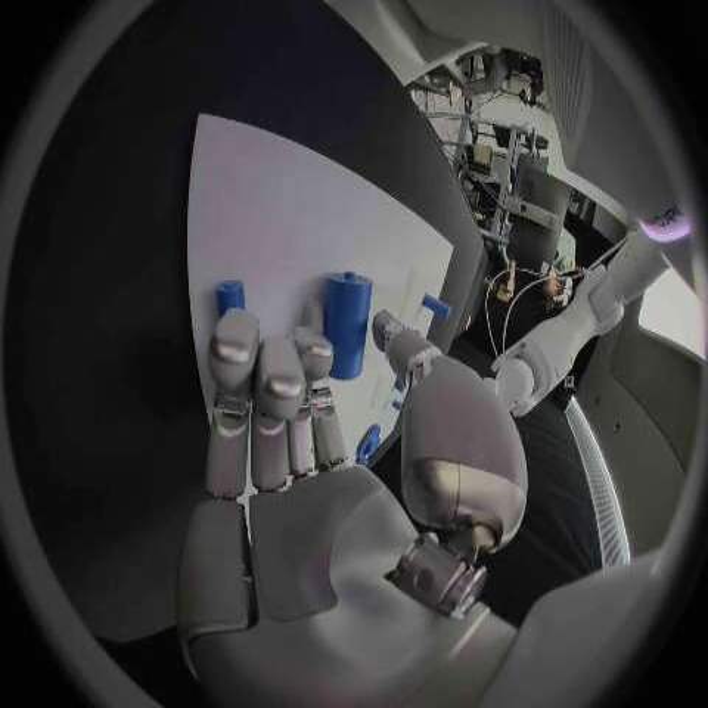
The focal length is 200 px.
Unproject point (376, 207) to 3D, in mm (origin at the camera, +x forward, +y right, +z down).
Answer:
(152, 23, -100)

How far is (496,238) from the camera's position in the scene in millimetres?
888

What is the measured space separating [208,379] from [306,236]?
9.6cm

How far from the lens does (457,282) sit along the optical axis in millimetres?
446

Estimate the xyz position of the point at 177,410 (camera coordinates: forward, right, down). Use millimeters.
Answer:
(97, -111, 30)

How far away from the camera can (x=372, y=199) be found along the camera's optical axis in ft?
0.479

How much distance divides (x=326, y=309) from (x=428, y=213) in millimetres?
185

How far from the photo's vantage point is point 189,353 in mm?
94

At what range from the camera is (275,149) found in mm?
81

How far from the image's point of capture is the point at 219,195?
0.072 meters

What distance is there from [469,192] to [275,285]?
5.049 ft

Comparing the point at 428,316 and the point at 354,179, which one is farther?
the point at 428,316

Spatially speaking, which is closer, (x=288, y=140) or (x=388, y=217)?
(x=288, y=140)

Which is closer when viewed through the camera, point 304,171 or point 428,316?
point 304,171

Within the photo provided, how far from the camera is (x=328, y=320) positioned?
0.476 ft

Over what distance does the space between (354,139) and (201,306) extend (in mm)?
135

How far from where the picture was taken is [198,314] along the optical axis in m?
0.087
